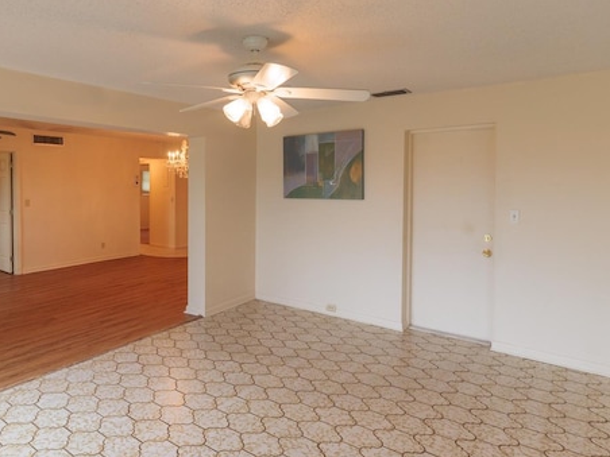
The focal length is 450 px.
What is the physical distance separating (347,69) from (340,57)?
0.33 meters

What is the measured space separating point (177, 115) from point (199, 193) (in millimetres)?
906

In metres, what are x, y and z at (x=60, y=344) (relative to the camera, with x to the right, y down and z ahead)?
(-2.34, 1.11, 4.03)

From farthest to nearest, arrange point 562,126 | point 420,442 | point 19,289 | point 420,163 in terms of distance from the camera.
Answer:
point 19,289 > point 420,163 > point 562,126 > point 420,442

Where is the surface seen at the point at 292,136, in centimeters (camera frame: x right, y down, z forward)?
(-17, -109, 541)

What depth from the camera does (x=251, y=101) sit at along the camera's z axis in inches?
112

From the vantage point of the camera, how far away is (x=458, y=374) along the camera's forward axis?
149 inches

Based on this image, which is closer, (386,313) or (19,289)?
(386,313)

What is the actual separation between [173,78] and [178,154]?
18.4ft

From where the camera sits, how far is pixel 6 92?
10.5 feet

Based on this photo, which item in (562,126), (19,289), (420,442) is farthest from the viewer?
(19,289)

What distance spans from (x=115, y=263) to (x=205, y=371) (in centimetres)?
562

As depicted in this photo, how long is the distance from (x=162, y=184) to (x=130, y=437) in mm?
8691

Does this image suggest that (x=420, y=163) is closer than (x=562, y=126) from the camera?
No

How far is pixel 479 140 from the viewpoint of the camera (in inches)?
178

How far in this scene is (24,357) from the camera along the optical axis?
3.68 m

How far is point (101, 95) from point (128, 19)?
174cm

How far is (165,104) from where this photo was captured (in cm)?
452

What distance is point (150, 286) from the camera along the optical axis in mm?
6546

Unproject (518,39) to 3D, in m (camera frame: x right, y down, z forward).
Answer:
(1.33, -1.19, 3.03)

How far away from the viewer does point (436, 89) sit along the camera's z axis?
174 inches

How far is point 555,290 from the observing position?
408 cm

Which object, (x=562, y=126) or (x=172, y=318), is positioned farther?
(x=172, y=318)
